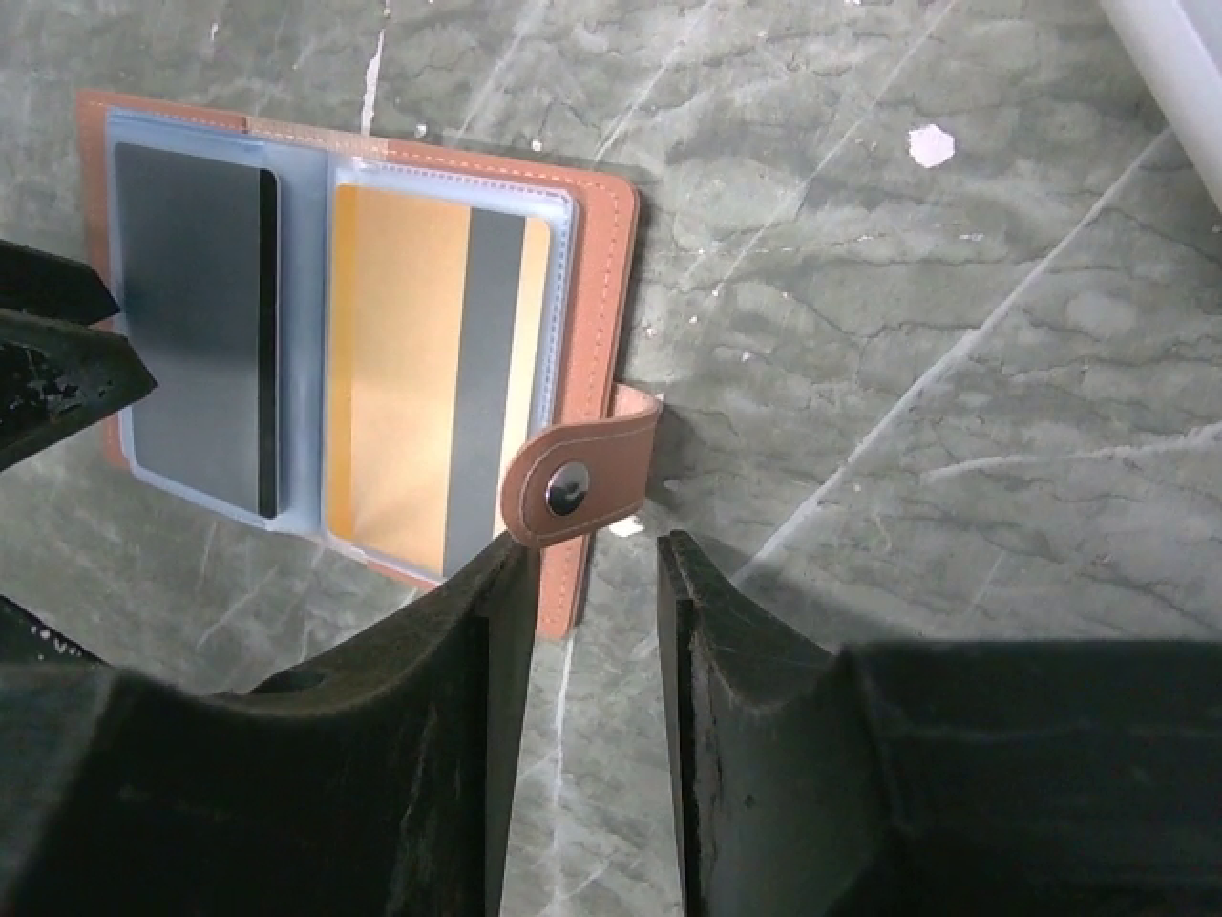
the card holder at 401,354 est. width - 3.9 inches
